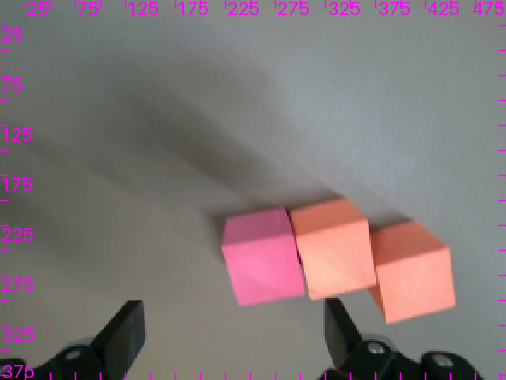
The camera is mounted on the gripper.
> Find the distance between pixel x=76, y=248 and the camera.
About 31.5 cm
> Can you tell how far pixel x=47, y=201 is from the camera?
About 30.0 cm
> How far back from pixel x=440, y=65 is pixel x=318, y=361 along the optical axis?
About 9.8 cm
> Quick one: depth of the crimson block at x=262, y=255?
About 25.3 cm
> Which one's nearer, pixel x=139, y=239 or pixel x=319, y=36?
Pixel x=319, y=36
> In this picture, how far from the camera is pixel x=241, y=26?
About 25.3 cm
